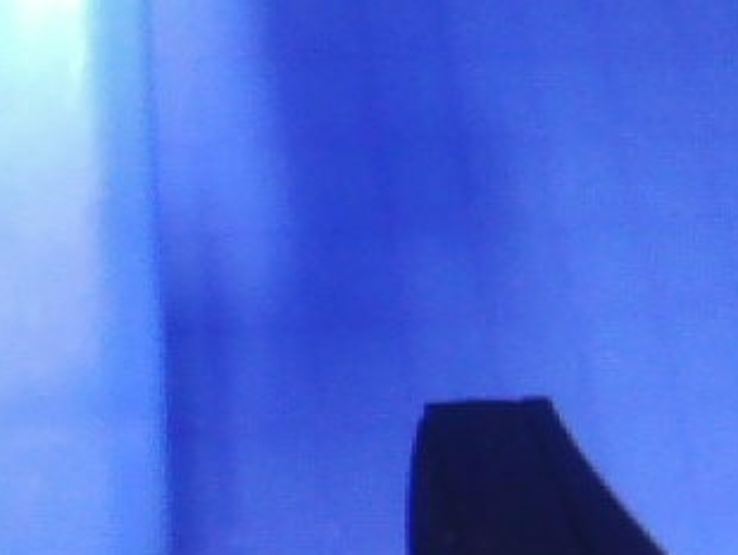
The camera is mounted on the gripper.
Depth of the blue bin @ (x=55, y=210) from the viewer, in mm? around 121 mm
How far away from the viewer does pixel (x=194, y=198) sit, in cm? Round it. around 28 cm
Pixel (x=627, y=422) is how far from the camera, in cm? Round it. around 28 cm
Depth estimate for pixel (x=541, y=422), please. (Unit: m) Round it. around 0.11 m
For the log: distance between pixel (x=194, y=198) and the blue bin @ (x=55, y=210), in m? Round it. around 0.16 m
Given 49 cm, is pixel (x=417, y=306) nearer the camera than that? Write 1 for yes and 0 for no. 1
